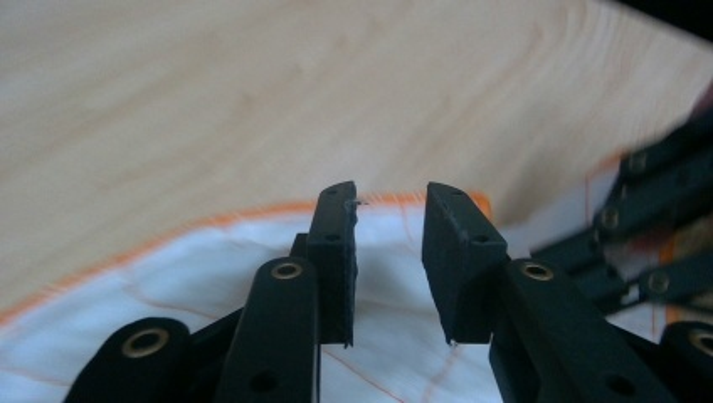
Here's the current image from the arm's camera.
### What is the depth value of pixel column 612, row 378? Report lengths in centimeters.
The depth is 4.8 cm.

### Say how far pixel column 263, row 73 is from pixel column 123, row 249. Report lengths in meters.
~0.126 m

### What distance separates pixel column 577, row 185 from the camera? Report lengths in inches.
Maybe 7.9 in.

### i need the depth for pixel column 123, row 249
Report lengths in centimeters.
Looks like 16.0 cm.

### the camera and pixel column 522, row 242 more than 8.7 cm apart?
Yep.

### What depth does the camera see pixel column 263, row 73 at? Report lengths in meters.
Pixel column 263, row 73 sits about 0.222 m away.

